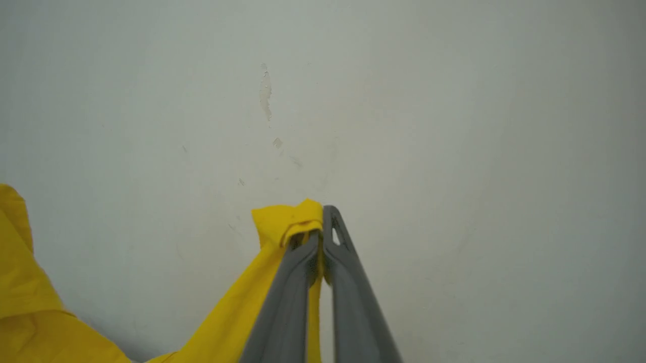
camera range to the surface at (69, 173): 53.7 centimeters
the surface at (88, 175) vs the surface at (320, 104) depth delta: 12.8 centimeters
the surface at (497, 194) distance from viewpoint: 36.4 centimeters
